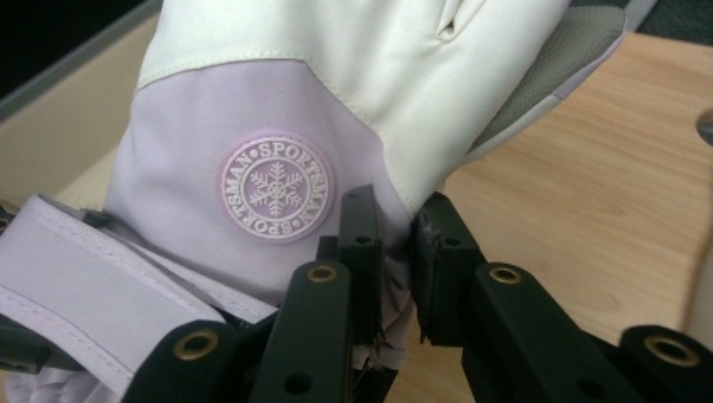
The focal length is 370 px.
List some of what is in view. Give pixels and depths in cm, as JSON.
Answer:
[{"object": "round snowflake badge", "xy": [273, 188], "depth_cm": 9.1}]

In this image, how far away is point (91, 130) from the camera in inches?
13.66

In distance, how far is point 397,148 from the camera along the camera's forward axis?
0.308 ft

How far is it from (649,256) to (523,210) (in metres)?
0.076

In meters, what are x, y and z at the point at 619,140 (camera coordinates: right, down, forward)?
(0.198, -0.047, 0.270)

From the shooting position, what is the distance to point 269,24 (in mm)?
84

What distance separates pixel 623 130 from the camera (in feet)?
0.900

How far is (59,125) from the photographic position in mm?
325

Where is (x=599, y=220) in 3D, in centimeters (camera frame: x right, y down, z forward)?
(16.3, 1.2, 24.1)

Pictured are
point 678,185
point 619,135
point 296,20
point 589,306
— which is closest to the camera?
point 296,20

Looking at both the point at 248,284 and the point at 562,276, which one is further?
the point at 562,276

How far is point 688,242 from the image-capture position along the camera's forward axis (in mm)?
224

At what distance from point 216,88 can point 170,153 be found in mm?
20

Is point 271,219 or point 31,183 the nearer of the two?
point 271,219

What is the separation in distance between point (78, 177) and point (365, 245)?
0.393m

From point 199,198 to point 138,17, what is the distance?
344 mm

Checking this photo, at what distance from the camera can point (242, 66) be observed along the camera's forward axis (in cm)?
8.4

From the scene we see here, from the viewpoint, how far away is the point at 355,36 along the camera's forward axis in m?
0.086
